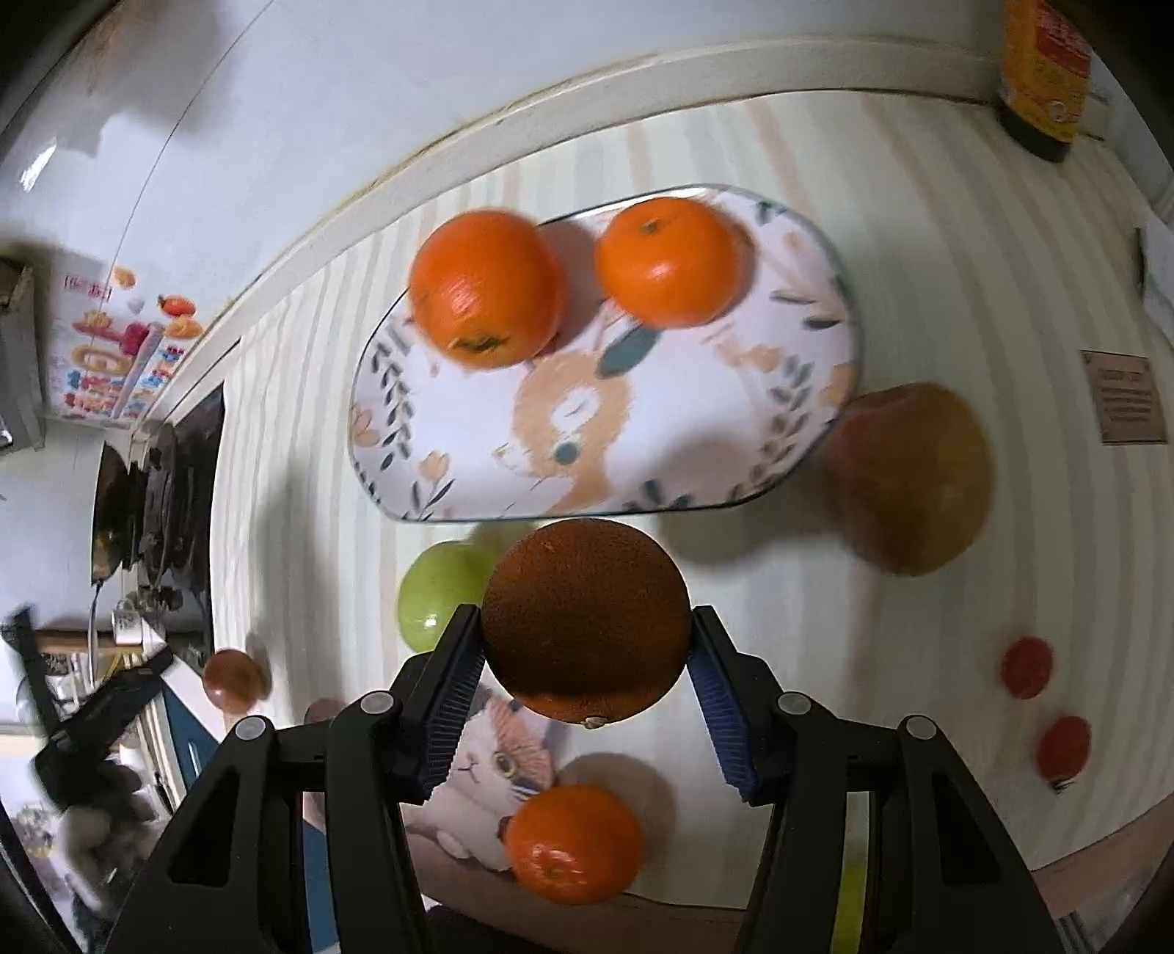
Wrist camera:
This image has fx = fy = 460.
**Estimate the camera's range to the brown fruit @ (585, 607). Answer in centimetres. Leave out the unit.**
9.0

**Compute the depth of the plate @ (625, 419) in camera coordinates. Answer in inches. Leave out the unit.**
7.7

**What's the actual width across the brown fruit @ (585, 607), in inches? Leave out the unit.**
1.8

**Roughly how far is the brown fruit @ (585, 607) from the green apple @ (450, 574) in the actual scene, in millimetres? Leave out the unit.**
107

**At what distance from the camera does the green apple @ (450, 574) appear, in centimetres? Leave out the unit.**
18.1

